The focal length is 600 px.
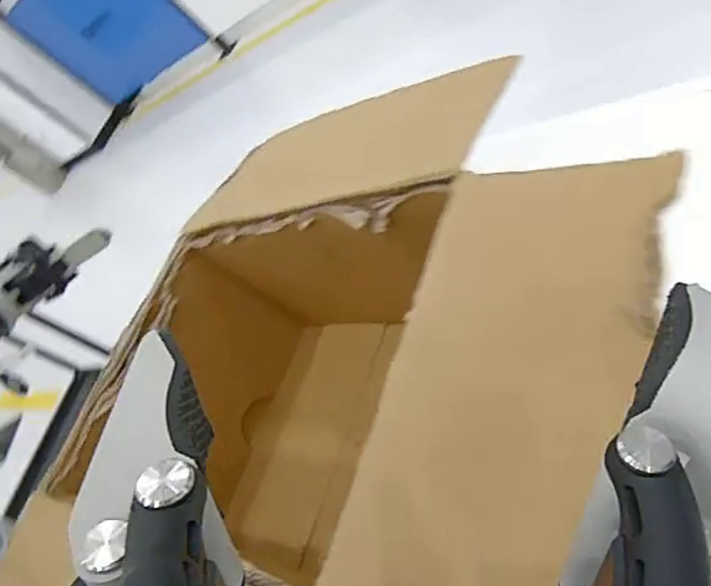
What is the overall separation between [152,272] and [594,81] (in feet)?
6.949

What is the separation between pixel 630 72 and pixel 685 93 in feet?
3.967

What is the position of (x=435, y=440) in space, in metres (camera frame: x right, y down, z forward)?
(0.031, 0.065, 0.256)

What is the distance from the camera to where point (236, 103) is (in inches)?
137.40

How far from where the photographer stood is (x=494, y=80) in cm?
37.1

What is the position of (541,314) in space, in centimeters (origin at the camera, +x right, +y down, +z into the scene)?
(7.7, 1.1, 25.5)

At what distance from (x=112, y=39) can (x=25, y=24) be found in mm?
670

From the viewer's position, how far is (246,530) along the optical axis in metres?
0.523

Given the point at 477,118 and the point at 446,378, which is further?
the point at 477,118

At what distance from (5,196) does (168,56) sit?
1.776m

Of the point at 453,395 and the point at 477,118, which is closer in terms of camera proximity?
the point at 453,395

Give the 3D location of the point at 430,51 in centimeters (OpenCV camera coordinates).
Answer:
(25.9, -92.6, 231.7)

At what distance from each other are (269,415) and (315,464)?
0.083 m

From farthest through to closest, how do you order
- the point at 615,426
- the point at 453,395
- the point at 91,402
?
1. the point at 91,402
2. the point at 453,395
3. the point at 615,426

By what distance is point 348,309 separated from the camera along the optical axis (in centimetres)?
54.9

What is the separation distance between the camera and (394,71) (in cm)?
242.7

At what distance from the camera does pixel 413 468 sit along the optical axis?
0.838ft

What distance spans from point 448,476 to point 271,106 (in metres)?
3.072

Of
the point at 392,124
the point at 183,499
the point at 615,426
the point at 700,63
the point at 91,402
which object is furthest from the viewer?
the point at 700,63

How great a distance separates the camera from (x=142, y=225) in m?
3.341

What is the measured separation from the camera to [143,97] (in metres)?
4.933

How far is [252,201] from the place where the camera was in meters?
0.495

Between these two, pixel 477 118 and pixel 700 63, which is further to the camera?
pixel 700 63
